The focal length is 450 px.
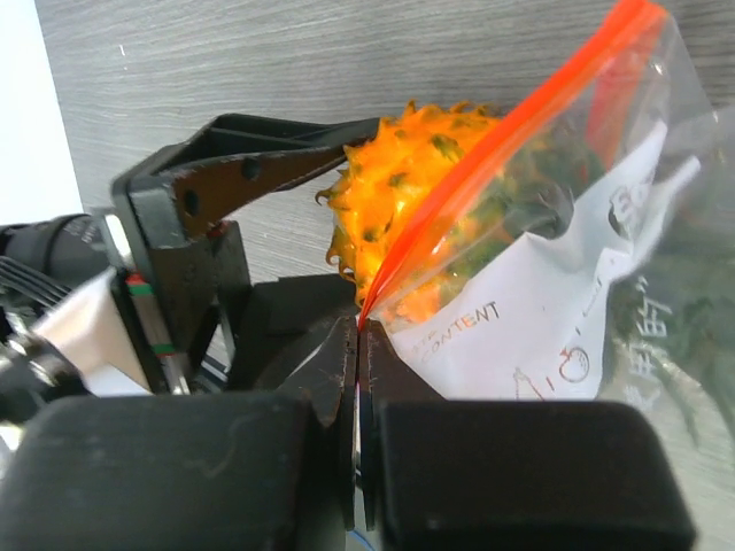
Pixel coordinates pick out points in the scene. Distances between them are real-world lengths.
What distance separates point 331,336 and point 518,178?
95 mm

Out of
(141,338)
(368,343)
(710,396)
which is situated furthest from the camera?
(710,396)

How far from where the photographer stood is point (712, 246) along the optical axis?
187 mm

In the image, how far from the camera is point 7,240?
16.7 centimetres

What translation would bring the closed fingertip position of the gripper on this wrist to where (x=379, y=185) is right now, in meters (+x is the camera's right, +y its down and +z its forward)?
(0.007, -0.053, 0.025)

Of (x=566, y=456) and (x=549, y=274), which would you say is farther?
(x=549, y=274)

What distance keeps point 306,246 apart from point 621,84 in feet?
0.791

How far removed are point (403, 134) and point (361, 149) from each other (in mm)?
19

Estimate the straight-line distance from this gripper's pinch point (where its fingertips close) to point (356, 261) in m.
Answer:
0.042

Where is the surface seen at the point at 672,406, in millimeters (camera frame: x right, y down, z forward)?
(147, 64, 216)

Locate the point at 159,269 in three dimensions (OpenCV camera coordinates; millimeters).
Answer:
(-65, -2, 139)

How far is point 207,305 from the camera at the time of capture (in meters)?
0.177

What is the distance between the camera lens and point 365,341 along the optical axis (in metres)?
0.119

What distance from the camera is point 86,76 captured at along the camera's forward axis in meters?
0.546

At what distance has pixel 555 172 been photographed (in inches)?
6.80

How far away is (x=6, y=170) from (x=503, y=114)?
2.469 feet

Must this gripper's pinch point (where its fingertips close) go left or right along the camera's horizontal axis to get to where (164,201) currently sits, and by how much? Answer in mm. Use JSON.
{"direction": "left", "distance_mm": 55}

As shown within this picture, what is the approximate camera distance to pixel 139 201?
0.126 meters

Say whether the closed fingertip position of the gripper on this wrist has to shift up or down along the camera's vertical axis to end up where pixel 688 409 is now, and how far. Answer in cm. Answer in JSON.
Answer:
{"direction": "down", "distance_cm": 4.6}

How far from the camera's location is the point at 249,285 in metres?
0.237

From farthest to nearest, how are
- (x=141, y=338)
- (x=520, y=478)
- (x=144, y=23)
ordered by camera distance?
1. (x=144, y=23)
2. (x=141, y=338)
3. (x=520, y=478)

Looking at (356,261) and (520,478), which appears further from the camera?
(356,261)

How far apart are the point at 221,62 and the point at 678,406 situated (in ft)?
1.278

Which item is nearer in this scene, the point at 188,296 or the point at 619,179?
the point at 188,296

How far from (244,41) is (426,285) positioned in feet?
0.920

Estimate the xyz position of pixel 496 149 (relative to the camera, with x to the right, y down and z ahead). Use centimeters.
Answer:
(4.6, -4.5, 16.1)

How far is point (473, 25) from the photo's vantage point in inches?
8.77
